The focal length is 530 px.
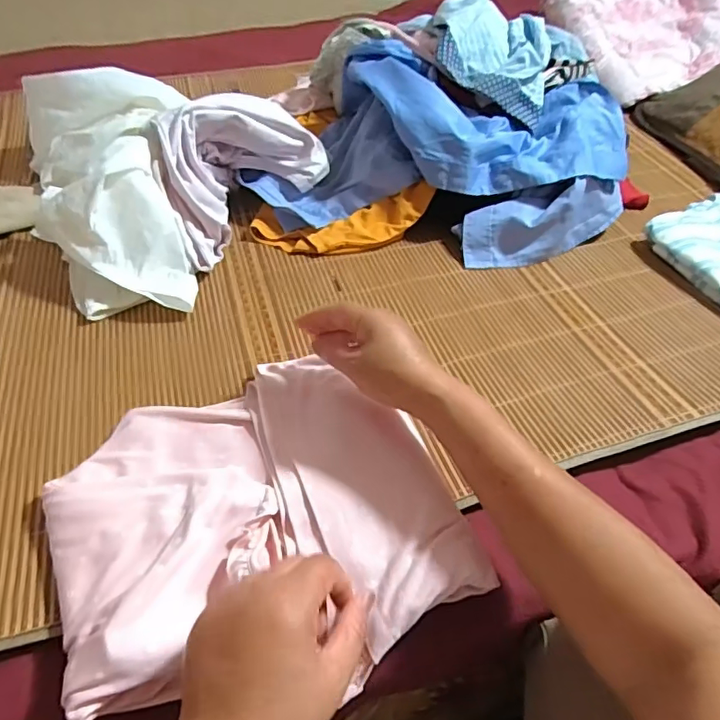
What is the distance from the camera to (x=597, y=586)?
315 millimetres

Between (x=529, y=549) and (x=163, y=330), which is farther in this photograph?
(x=163, y=330)

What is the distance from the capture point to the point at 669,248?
2.168 ft

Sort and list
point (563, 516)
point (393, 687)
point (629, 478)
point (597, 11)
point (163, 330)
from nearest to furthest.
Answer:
point (563, 516) < point (393, 687) < point (629, 478) < point (163, 330) < point (597, 11)

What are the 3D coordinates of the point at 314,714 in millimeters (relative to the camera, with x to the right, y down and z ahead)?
(-24, 186, 279)

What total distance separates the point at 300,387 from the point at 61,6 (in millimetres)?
1265

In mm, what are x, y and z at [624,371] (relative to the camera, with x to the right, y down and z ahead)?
(275, 12, 555)

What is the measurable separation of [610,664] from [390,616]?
0.449 feet

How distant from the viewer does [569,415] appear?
51.0cm

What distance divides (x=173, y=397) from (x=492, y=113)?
21.71 inches

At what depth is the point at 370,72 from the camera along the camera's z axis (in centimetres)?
68.8

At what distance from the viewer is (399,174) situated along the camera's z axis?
0.701 meters

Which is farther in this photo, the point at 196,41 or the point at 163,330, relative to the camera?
the point at 196,41

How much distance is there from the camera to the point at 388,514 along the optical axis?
0.407 meters

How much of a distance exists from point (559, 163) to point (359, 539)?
53.3cm

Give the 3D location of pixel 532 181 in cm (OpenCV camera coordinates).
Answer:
(21.4, -22.1, 66.2)

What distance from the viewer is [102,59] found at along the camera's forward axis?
108.5 centimetres

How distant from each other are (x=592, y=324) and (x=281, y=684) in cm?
49.4

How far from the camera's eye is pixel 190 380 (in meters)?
0.548

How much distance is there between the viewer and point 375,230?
703 mm

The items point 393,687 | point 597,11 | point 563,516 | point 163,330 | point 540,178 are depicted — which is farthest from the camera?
point 597,11

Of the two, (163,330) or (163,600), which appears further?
(163,330)

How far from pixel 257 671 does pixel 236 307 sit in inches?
16.05
